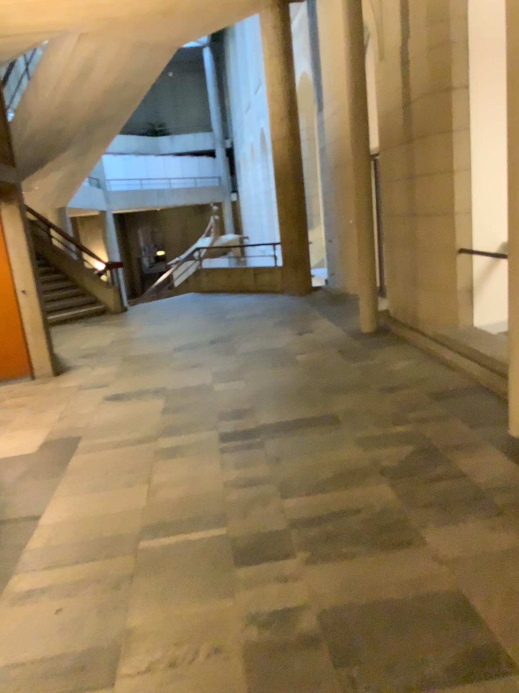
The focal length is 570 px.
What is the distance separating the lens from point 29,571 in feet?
9.01

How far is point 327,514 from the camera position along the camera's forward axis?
2953 mm

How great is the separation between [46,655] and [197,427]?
228cm

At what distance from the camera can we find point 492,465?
3287 millimetres

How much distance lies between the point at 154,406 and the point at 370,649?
128 inches

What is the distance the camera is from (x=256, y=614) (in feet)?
7.45

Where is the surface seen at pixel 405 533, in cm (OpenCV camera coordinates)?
(70, 92, 271)

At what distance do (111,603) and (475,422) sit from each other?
2660 mm

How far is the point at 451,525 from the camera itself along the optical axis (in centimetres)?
273

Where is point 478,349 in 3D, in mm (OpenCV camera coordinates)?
(1922, 90, 4969)

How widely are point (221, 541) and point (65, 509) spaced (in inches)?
42.2

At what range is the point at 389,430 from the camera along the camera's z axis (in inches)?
155

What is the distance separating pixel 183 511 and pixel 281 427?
48.6 inches

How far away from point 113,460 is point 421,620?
7.89 ft

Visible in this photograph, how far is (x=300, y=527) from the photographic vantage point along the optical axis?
2.86 meters

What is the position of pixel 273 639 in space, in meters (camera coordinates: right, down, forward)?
(0.06, 1.12, 2.13)

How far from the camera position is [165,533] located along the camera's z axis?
2938 millimetres

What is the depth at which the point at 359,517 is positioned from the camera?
2.90m
